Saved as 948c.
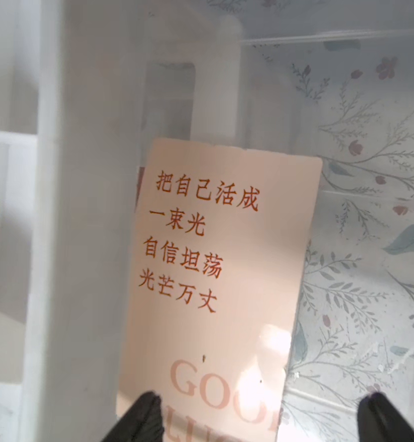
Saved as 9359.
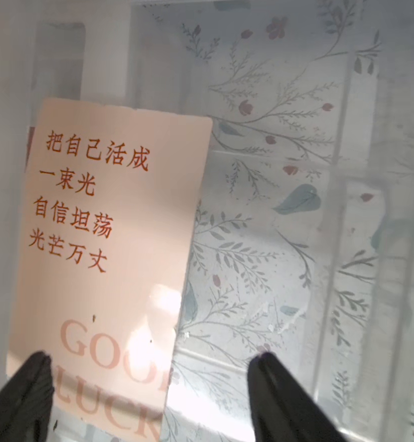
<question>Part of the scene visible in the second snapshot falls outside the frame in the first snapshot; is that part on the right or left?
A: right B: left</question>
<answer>A</answer>
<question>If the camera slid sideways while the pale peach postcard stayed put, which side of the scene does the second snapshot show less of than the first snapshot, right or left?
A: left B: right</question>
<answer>A</answer>
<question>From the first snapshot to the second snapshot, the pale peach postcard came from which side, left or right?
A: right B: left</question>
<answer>A</answer>
